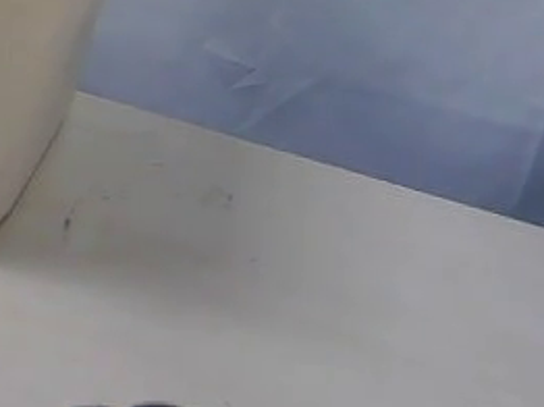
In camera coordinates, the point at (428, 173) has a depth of 83.7cm.
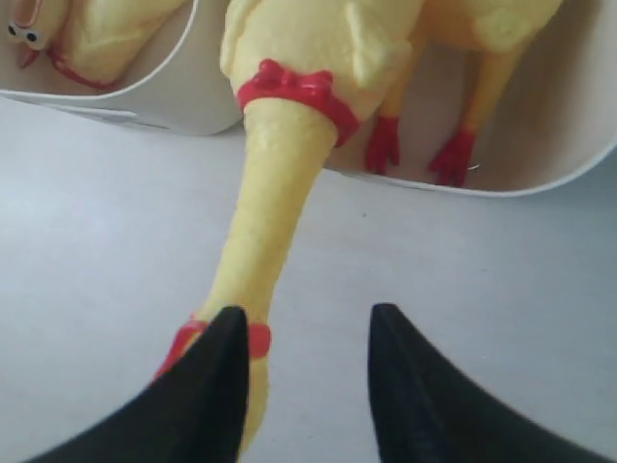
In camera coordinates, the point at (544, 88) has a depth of 30.8cm.
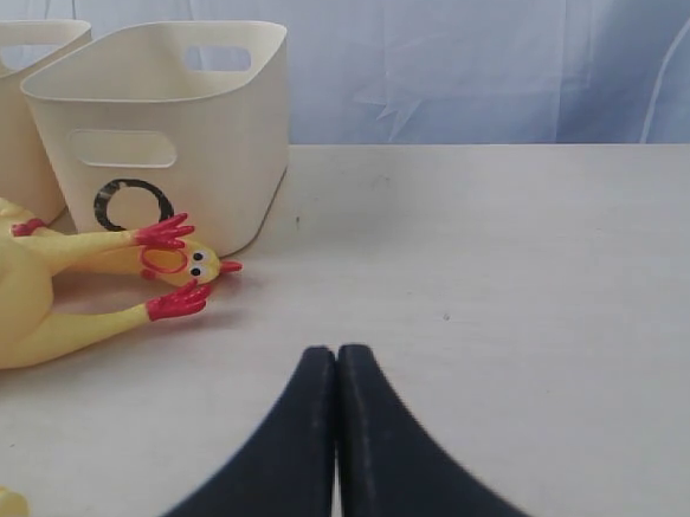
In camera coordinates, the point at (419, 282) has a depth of 46.9cm.
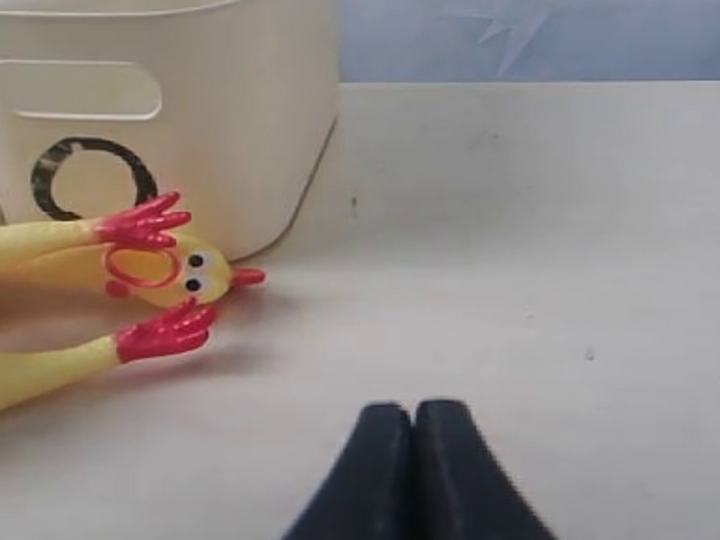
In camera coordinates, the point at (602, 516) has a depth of 35.1cm.
